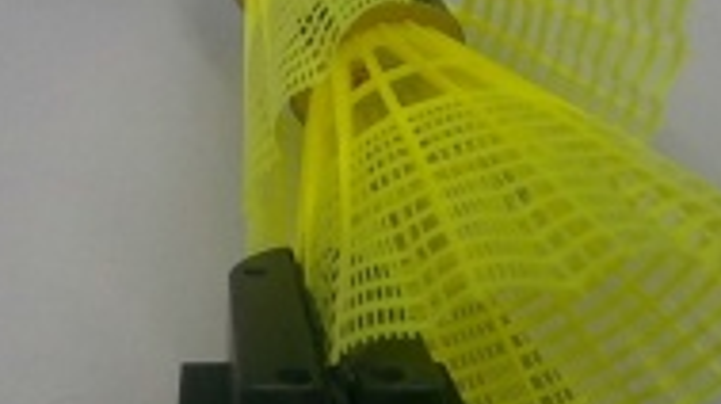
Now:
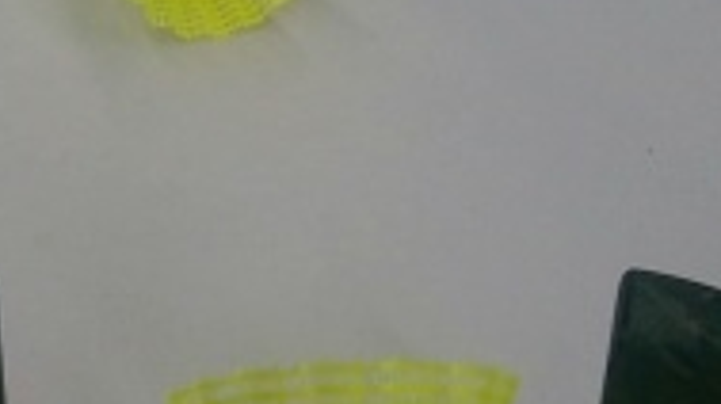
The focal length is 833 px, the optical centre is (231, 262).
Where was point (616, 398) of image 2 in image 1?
on the gripper
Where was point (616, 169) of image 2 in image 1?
out of view
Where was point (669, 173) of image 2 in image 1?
out of view
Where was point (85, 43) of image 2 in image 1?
out of view
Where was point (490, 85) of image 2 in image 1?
out of view
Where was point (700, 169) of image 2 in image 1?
out of view
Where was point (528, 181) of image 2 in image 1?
out of view
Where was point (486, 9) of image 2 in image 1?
out of view
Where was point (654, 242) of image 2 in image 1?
out of view
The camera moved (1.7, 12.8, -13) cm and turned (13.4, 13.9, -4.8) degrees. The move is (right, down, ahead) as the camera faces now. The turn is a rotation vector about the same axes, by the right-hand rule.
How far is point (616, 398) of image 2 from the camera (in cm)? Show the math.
In image 1: it moves with the camera, so can't triangulate
Depth: about 9.3 cm
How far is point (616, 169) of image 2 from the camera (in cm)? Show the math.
In image 1: out of view, so can't triangulate
Depth: about 25.3 cm
